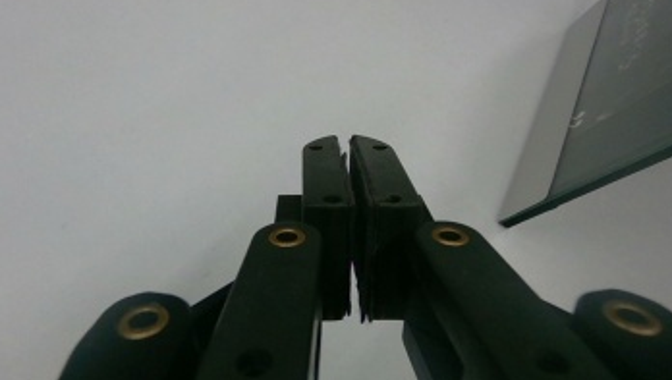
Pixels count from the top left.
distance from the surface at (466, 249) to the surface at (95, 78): 20.7 centimeters
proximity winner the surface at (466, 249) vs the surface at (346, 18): The surface at (466, 249)
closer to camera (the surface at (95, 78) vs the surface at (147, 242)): The surface at (147, 242)
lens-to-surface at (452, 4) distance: 26.8 centimeters
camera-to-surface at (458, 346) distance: 6.1 centimeters
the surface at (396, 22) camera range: 25.4 centimeters
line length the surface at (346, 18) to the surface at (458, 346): 22.8 centimeters
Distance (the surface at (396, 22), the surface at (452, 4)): 4.3 centimeters
